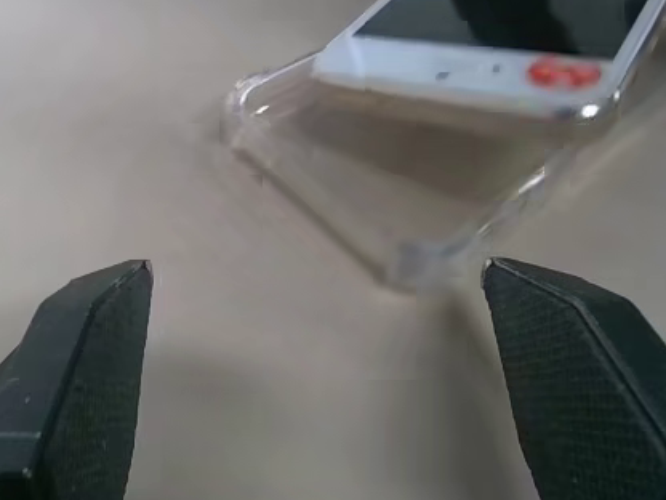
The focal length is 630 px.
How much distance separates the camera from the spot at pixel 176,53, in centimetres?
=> 15.1 cm.
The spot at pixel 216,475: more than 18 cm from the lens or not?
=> No.
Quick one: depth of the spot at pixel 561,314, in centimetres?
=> 7.9 cm.
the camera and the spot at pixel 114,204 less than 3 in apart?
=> No.
